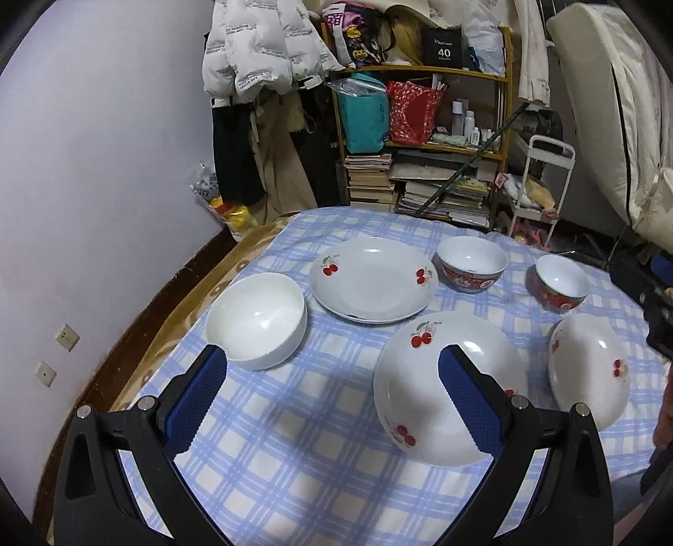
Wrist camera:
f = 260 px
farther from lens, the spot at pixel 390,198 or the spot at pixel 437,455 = the spot at pixel 390,198
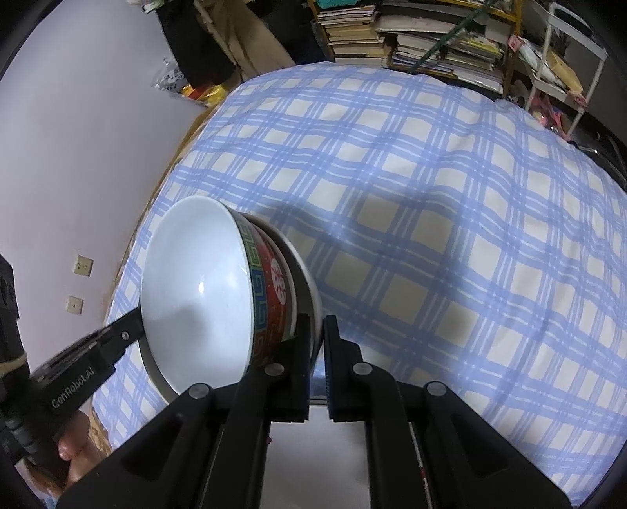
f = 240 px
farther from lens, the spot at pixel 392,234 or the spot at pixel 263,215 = the spot at pixel 263,215
